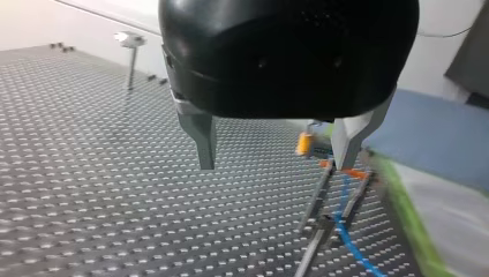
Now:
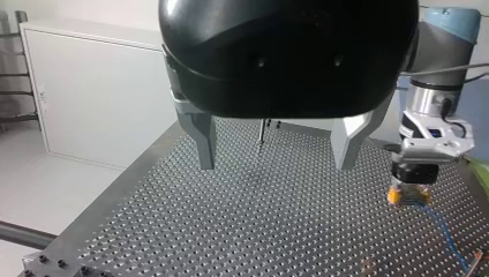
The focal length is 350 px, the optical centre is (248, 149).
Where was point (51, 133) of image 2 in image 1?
out of view
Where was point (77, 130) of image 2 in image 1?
out of view
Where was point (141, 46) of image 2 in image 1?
out of view
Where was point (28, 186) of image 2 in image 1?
out of view
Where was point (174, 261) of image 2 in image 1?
out of view
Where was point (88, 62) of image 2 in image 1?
out of view
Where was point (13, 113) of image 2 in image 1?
out of view
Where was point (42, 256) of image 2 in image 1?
out of view
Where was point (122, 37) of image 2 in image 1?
out of view
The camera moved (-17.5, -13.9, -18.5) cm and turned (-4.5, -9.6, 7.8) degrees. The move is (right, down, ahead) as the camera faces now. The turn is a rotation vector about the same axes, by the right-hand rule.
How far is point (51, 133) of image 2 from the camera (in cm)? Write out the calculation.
Same point in image 1: out of view, so can't triangulate
Estimated depth ~ 191.5 cm
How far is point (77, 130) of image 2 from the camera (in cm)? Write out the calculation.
Same point in image 1: out of view, so can't triangulate
Estimated depth ~ 187.6 cm
